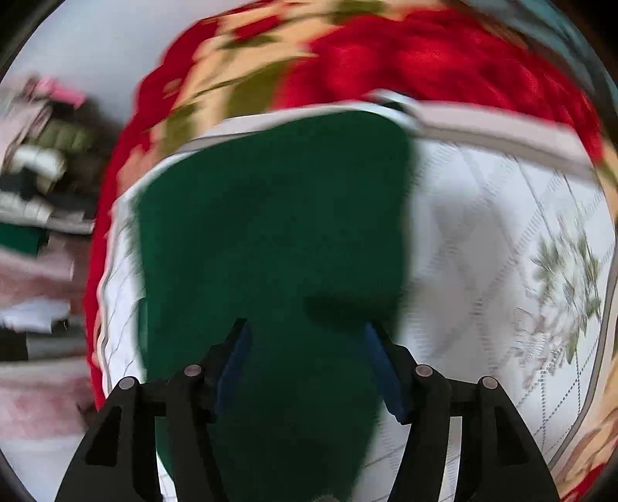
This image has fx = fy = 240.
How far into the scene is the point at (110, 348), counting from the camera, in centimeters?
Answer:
15.9 centimeters
